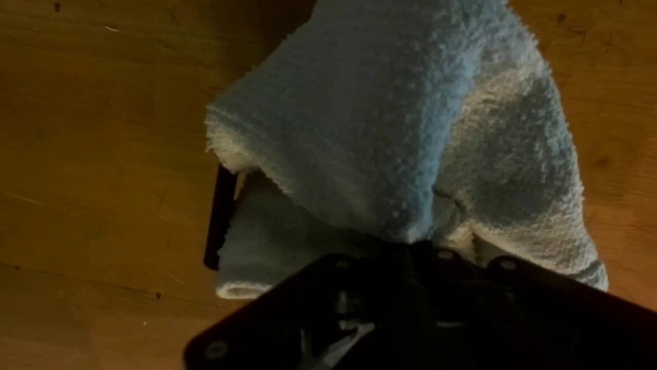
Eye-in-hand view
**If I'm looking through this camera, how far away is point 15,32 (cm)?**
28.9 cm

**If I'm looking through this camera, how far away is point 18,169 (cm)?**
32.0 cm

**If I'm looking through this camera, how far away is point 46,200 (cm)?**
32.6 cm

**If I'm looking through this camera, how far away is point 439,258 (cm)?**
12.6 cm

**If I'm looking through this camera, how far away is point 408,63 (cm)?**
12.9 cm

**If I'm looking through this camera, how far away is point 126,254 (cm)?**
33.3 cm

